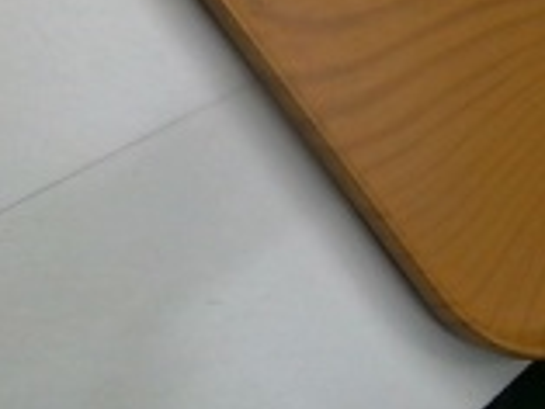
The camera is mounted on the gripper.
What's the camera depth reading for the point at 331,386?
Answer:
Approx. 19 centimeters
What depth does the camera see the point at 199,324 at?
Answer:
Approx. 18 centimeters
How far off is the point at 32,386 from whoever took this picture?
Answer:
Approx. 17 centimeters
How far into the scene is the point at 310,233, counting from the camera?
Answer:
Approx. 20 centimeters
